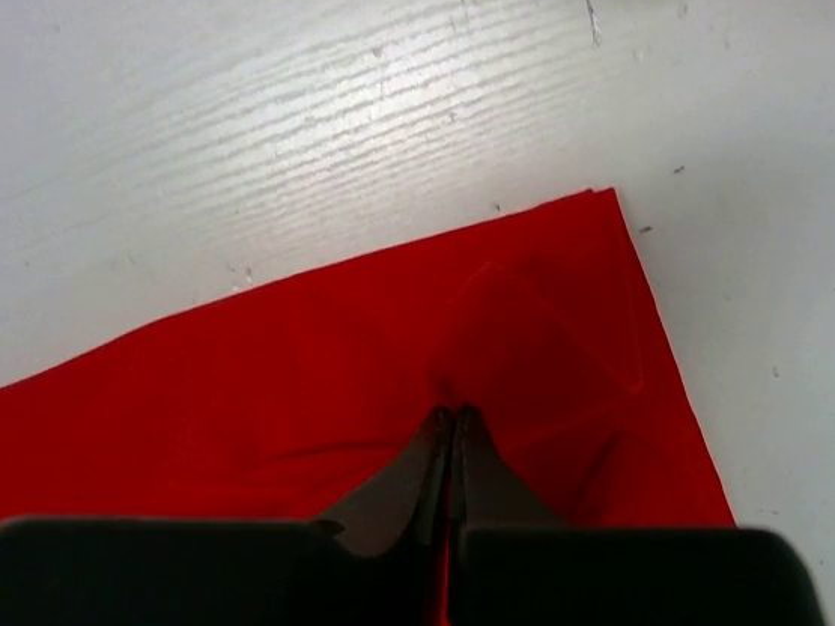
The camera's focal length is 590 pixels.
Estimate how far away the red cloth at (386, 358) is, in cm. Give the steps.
True size ~ 22.1 cm
Opposite edges: (75, 358), (673, 358)
Size in the image = 673 - 75 = 598 px
Depth = focal length * true size / size in the image = 590 * 22.1 / 598 = 21.8 cm
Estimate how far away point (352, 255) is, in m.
0.206
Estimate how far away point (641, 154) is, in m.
0.196
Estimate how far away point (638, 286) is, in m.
0.208
